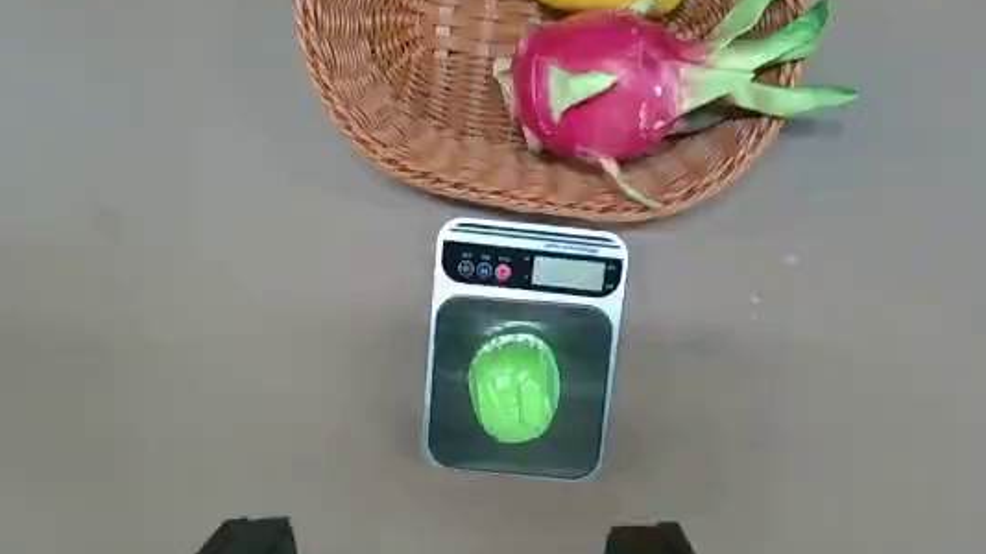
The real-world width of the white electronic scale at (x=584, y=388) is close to 144 mm.
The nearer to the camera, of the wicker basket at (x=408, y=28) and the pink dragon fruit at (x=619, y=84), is the pink dragon fruit.
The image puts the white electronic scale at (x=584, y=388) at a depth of 565 mm.
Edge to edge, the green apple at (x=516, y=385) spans 65 mm.
